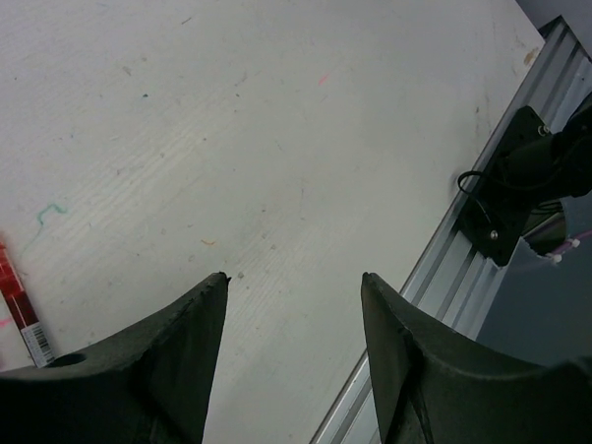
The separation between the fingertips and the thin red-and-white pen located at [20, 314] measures 0.17 meters.
